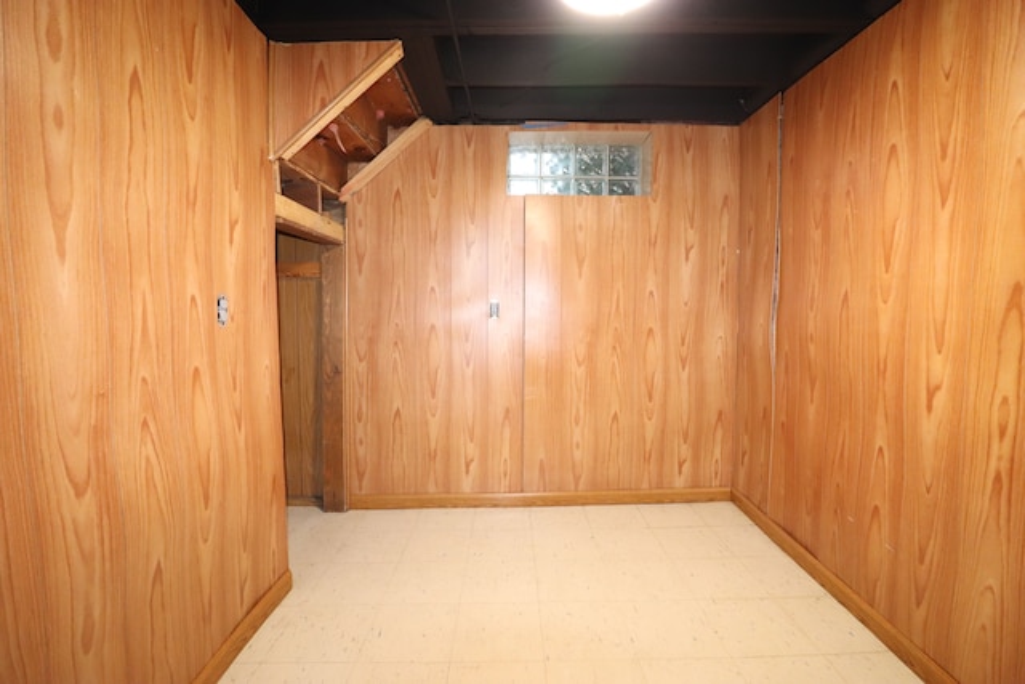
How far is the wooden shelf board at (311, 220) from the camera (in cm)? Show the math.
Endpoints: (274, 210), (344, 241)
Physical span: about 42.2 cm
Apparent span = sqrt((344 - 274)^2 + (241 - 210)^2) = 77 px
Focal length: about 440 px
Depth = focal length * physical span / apparent span = 440 * 42.2 / 77 = 241.1 cm
